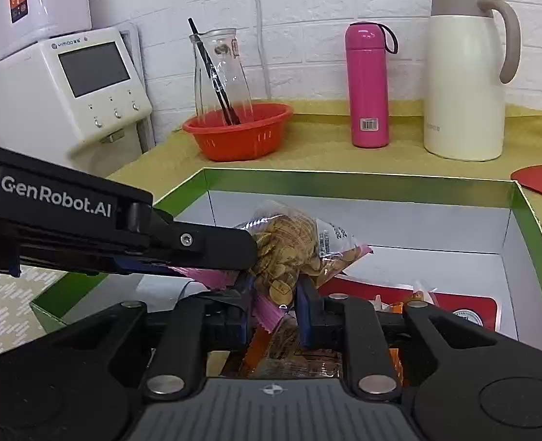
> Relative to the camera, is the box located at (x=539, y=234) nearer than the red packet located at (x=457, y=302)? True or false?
true
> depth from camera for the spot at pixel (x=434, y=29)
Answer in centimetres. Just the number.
42.5
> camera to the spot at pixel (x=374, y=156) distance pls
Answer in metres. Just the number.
0.517
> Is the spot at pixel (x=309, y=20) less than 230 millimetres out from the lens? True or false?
false
